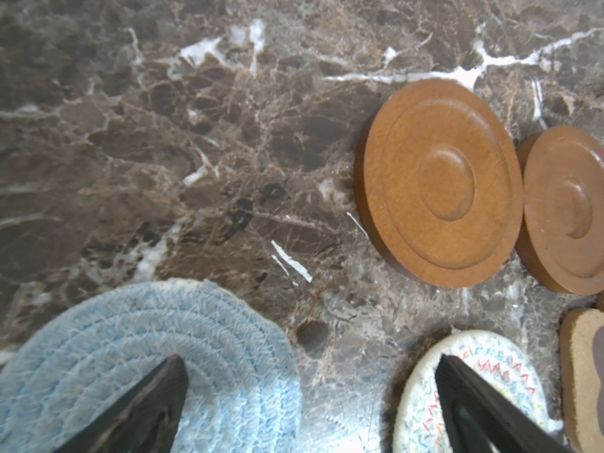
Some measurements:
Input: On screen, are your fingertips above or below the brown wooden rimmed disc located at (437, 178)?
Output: below
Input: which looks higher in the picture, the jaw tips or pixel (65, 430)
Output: the jaw tips
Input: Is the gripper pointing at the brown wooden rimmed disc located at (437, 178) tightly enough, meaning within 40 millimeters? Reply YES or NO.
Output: NO
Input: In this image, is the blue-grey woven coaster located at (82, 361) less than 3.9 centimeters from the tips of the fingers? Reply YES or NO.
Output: NO
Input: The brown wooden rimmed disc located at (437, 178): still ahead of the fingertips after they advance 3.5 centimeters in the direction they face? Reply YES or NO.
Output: YES
